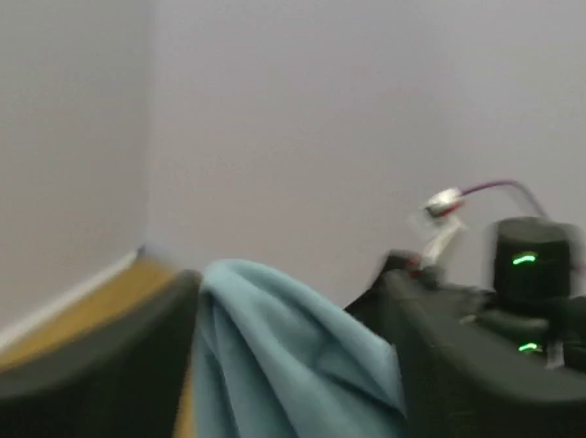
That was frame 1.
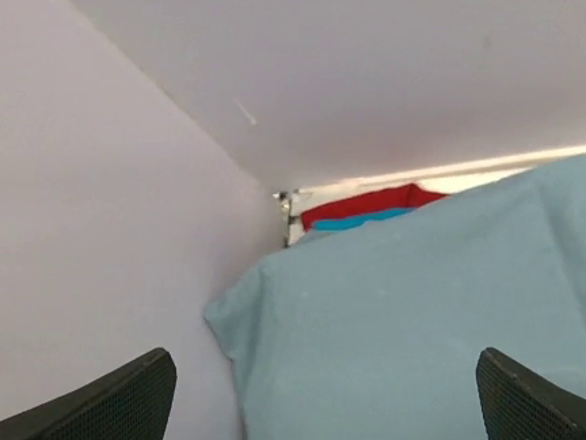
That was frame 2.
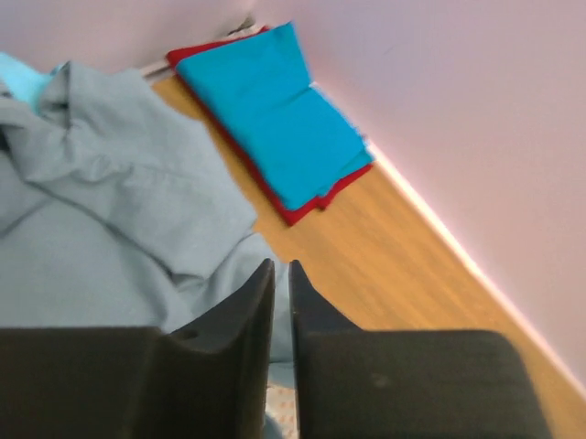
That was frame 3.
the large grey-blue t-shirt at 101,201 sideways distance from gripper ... left by 13 cm
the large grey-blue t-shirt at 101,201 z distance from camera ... 24 cm
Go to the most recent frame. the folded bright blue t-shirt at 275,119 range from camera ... 47 cm
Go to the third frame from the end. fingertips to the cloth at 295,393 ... 3 cm
